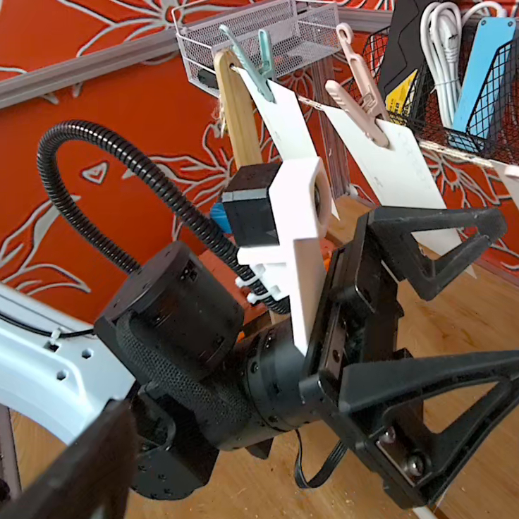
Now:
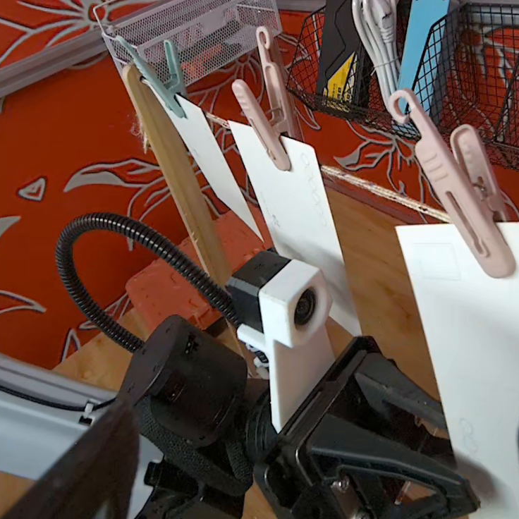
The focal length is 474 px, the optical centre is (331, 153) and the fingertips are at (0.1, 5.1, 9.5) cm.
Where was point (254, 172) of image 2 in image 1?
[353, 145]
